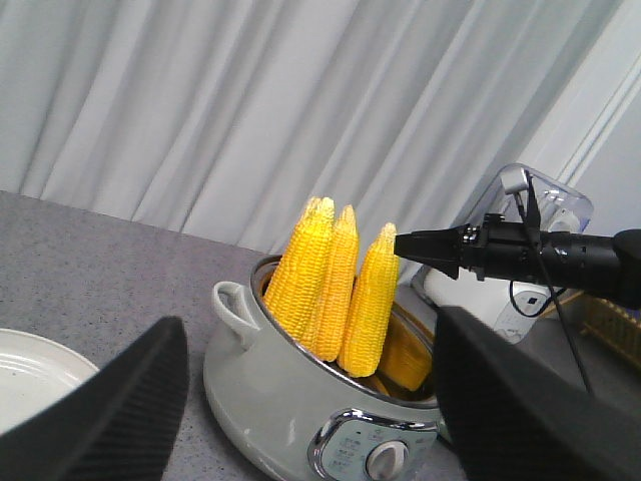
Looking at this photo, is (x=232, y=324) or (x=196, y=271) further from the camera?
(x=196, y=271)

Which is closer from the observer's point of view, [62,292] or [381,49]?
[62,292]

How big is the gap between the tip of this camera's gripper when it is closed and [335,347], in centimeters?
45.4

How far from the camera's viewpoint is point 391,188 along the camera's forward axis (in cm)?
101.1

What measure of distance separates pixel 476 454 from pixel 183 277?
2.158ft

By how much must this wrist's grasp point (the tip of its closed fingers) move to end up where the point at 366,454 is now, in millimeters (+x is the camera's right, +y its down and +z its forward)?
(48, 163, 293)

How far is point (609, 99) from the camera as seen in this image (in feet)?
3.58

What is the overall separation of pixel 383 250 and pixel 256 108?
35.0cm

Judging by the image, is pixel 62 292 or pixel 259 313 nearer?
pixel 259 313

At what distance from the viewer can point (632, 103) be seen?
1131 mm

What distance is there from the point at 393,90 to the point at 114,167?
0.49m

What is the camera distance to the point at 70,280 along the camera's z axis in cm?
58.6

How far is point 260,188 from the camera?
0.86 meters

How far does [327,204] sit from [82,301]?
11.86 inches

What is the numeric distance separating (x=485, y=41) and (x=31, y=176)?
78.0cm

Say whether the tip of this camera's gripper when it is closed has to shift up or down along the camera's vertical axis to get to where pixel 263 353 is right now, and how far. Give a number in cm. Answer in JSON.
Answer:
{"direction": "down", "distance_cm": 8.5}

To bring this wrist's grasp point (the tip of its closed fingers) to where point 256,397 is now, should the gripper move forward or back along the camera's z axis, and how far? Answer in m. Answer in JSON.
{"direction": "forward", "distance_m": 0.311}

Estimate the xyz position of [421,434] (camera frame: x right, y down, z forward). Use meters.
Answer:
(0.098, 0.184, 0.432)

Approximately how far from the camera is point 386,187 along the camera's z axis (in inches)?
39.16

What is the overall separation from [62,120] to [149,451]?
704 millimetres

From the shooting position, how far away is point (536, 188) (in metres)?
1.03

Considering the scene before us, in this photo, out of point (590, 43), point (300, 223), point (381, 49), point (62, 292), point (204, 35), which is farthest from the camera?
point (590, 43)

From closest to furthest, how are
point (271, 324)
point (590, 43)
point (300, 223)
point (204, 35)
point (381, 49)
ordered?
point (271, 324), point (300, 223), point (204, 35), point (381, 49), point (590, 43)

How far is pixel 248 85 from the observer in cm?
78.1

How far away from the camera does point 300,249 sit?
470 mm

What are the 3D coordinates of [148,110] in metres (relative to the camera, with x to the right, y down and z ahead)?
(-0.234, -0.162, 0.733)

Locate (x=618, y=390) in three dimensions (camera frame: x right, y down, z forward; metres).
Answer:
(0.747, 0.408, 1.203)
